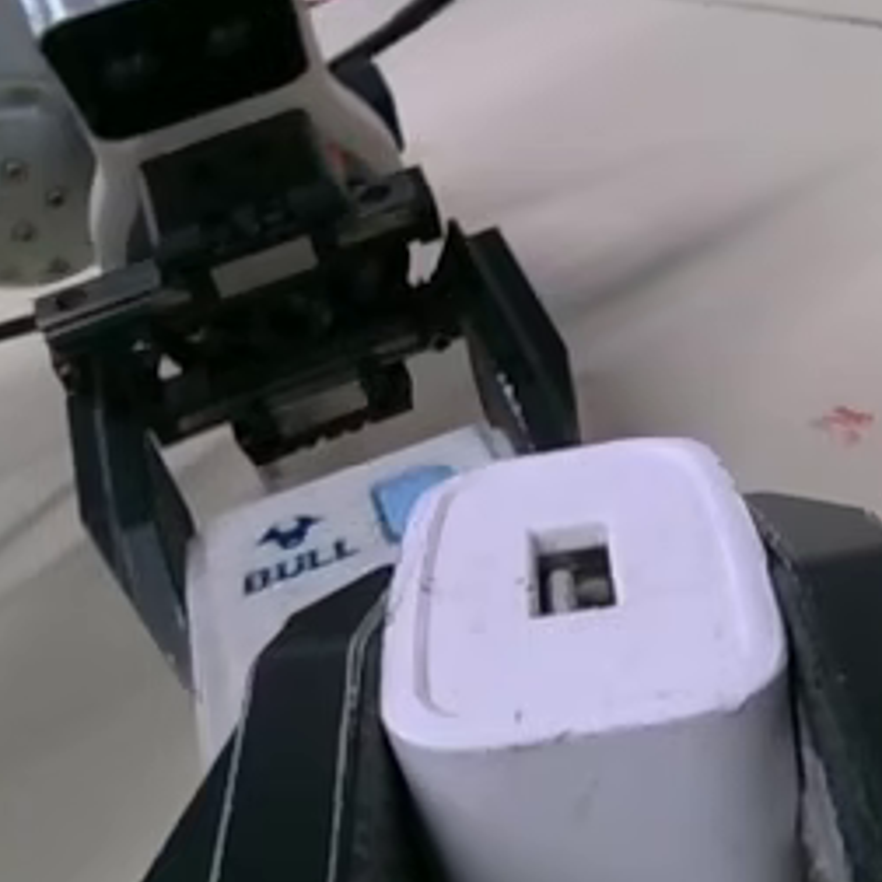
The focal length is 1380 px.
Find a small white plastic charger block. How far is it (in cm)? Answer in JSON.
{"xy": [582, 712], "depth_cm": 7.1}
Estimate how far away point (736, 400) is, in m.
0.281
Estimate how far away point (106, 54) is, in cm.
22.6
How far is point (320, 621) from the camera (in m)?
0.087
